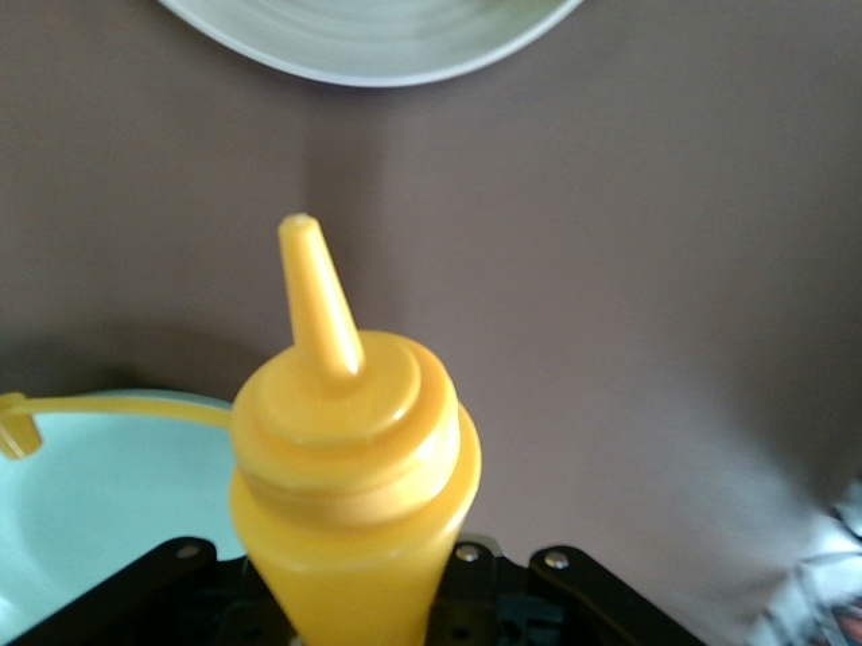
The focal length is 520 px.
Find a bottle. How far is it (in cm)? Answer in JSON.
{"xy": [354, 485], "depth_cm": 9.8}
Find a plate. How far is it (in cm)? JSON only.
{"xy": [367, 43], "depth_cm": 18.2}
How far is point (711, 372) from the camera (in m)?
0.291
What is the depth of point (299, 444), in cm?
10.1
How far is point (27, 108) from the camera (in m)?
0.189
